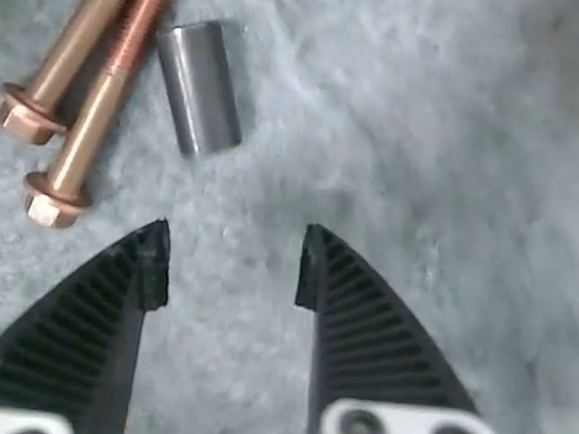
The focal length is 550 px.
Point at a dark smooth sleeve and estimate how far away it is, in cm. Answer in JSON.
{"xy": [197, 88], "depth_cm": 14.9}
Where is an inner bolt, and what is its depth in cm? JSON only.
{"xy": [101, 95], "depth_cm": 15.3}
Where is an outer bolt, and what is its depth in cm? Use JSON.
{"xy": [94, 10], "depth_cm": 14.8}
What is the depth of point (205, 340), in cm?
18.1
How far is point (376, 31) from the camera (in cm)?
16.0
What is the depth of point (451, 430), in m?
0.076
